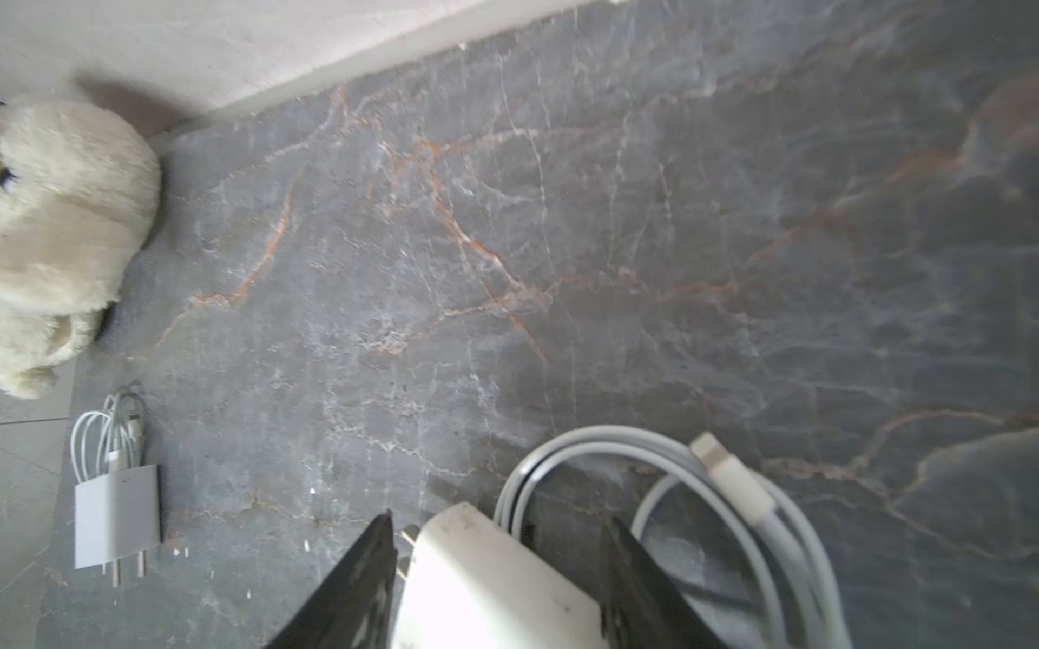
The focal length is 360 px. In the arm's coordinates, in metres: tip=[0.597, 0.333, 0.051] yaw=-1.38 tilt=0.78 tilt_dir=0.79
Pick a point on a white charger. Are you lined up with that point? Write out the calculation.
White charger: pixel (494, 584)
Spot straight below the gripper: (538, 498)
Error right in the picture ≈ -0.001 m
Error up in the picture ≈ -0.012 m
Picture right, in the arm's axes = (cos(yaw), sin(yaw)) = (cos(-1.38), sin(-1.38)) = (0.190, -0.982)
Picture up, in the arm's axes = (-sin(yaw), cos(yaw)) = (0.982, 0.190)
Move = error right × picture right + error up × picture up = -0.001 × (0.190, -0.982) + (-0.012) × (0.982, 0.190) = (-0.012, -0.001) m
New position = tip + move = (0.597, 0.333) + (-0.012, -0.001) = (0.585, 0.332) m
Length of the move = √((-0.012)² + (-0.001)²) = 0.012 m
Lined up (within 0.02 m)? 0.012 < 0.02, so yes
